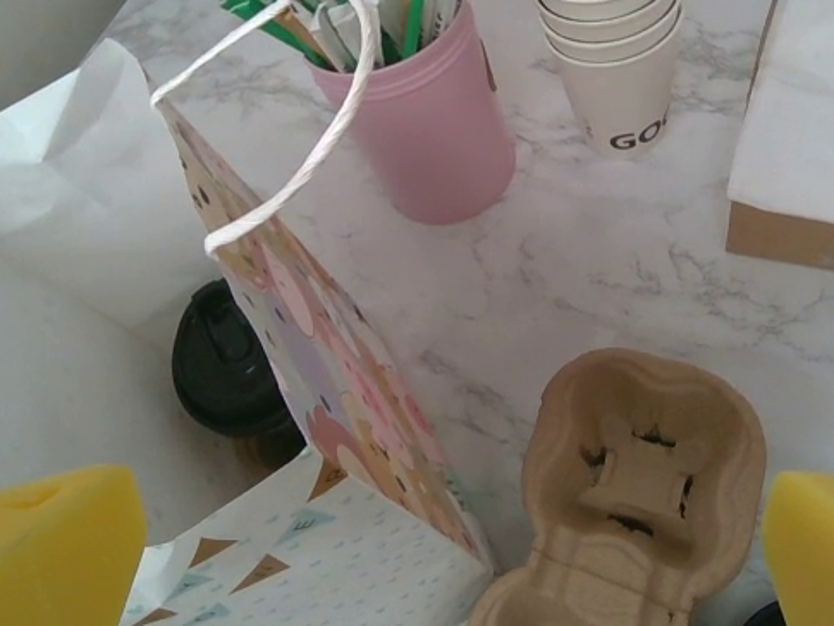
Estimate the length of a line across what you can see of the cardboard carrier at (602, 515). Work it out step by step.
True size ~ 9.9 cm
Edges: (524, 489), (744, 563)
Apparent size = sqrt((744 - 524)**2 + (563 - 489)**2) = 232 px
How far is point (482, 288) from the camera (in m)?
0.478
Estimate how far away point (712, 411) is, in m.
0.328
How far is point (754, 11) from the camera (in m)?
0.541
